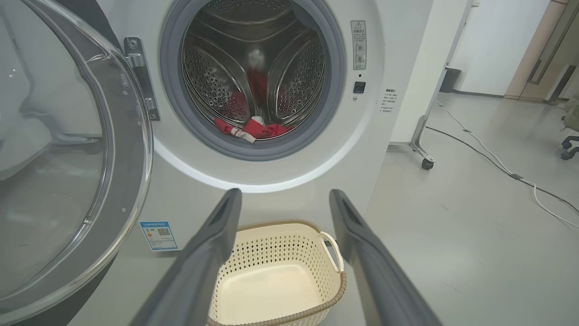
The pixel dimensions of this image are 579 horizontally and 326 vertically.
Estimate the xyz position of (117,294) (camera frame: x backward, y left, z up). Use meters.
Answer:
(-0.492, 0.396, -0.274)

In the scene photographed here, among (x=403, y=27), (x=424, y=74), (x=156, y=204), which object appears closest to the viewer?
(x=403, y=27)

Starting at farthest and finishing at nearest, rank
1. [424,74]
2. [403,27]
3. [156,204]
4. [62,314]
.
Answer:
[424,74] > [156,204] > [403,27] > [62,314]

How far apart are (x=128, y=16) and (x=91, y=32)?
174 mm

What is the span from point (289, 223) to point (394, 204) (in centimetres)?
51.9

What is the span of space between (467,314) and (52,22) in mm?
871

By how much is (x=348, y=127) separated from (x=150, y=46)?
1.237 feet

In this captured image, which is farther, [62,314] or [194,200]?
[194,200]

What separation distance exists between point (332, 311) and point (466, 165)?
115.5cm

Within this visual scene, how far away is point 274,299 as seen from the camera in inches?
20.33

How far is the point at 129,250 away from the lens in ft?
1.947

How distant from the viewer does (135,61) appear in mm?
330

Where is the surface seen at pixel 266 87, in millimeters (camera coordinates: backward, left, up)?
(-728, 75, 295)

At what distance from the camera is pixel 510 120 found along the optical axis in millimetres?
1973

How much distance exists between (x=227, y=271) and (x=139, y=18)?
1.730ft

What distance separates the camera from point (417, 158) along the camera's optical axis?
3.915ft

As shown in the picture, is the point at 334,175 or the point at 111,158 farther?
the point at 334,175

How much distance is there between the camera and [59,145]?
0.738 ft

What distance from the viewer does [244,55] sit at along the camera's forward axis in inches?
26.69

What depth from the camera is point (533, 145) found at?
1.518 m

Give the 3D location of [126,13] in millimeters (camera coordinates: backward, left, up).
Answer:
(-308, 239, 240)

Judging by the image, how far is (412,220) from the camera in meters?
0.785

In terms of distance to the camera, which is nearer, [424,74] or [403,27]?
[403,27]
